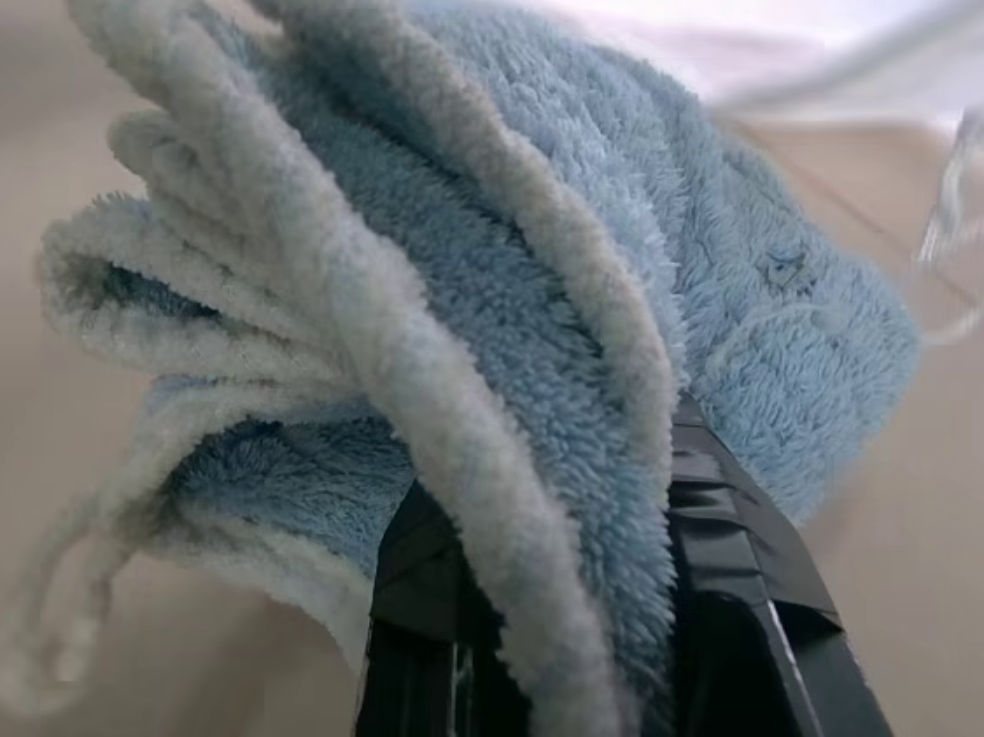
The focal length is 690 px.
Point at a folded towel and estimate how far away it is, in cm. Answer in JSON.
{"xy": [456, 249], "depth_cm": 6.0}
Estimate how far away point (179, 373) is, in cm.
8.1
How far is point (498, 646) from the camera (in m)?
0.054
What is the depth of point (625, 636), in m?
0.055
